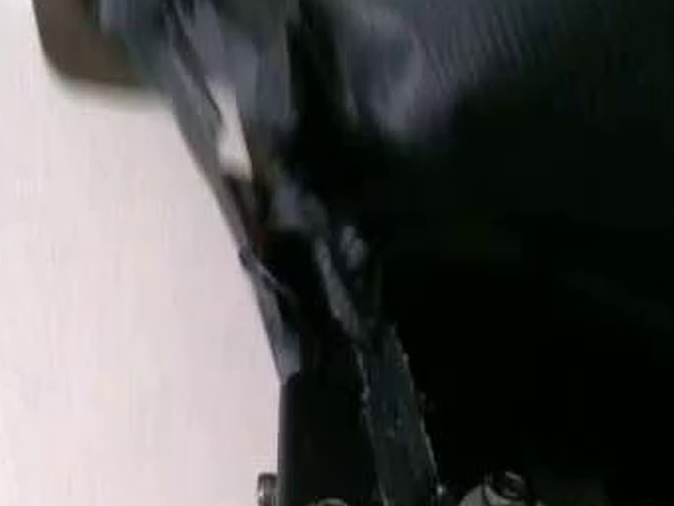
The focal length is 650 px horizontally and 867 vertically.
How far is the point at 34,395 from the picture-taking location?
242 millimetres

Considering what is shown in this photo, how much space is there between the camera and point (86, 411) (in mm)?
242

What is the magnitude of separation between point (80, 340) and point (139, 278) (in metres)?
0.03

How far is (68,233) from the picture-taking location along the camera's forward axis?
20.9 cm

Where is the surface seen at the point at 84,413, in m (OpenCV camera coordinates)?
(-0.098, 0.046, 0.242)

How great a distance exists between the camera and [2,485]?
269 mm

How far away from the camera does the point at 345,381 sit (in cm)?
11.6

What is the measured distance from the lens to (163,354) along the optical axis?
225mm

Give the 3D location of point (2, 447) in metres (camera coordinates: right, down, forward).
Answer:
(-0.140, 0.061, 0.258)

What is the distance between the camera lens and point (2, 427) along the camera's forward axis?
0.830ft

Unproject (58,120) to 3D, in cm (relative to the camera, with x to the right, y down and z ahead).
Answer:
(-8.4, -3.0, 19.3)

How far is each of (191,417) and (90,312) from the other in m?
0.05

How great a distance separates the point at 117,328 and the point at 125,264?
22 millimetres

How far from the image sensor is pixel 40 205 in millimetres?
206

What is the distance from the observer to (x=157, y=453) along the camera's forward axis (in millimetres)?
246

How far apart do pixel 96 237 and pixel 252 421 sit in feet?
0.24
